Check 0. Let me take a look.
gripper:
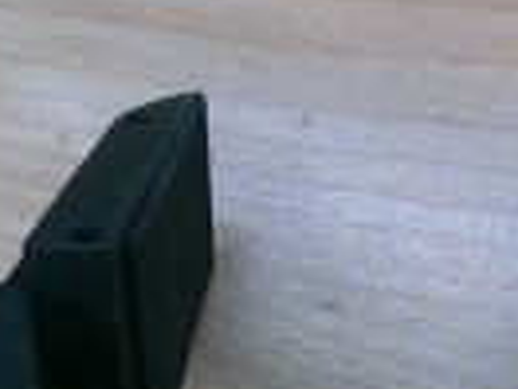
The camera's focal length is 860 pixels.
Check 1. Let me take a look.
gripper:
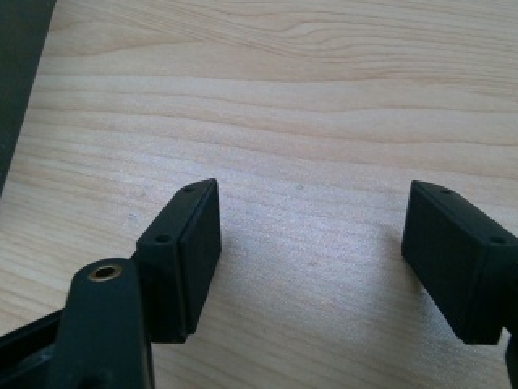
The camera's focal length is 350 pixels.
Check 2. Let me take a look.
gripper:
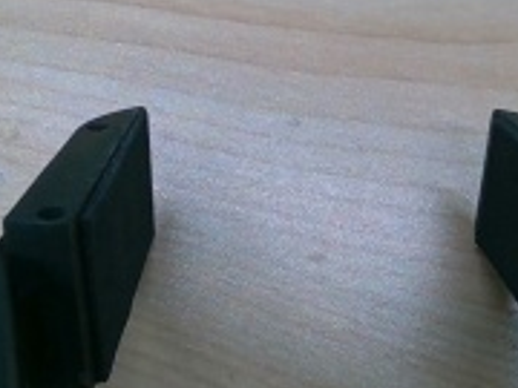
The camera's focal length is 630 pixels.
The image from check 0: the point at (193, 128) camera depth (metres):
0.090
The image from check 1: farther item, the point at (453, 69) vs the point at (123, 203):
point at (453, 69)
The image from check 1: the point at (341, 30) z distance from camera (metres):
0.155
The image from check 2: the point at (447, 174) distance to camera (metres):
0.111
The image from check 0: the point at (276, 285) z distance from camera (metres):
0.107
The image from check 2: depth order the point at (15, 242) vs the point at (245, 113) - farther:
point at (245, 113)
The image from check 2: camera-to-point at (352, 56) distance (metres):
0.122
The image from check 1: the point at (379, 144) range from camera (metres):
0.123
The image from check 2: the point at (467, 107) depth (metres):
0.117
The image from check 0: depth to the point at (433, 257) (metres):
0.106
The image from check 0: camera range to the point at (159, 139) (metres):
0.084
